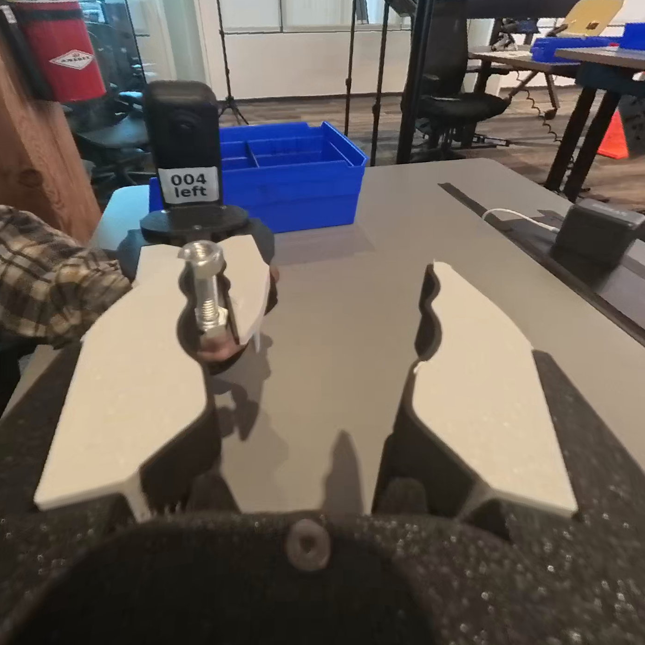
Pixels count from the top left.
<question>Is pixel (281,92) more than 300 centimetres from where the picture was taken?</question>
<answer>Yes.</answer>
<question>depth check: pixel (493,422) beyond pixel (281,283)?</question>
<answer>No.</answer>
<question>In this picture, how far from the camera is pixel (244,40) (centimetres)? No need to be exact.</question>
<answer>Depth: 398 centimetres.</answer>
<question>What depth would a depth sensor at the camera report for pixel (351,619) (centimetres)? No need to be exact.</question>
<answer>About 5 centimetres from the camera.</answer>
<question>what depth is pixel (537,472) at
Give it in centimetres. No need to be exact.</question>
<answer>Looks like 7 centimetres.</answer>
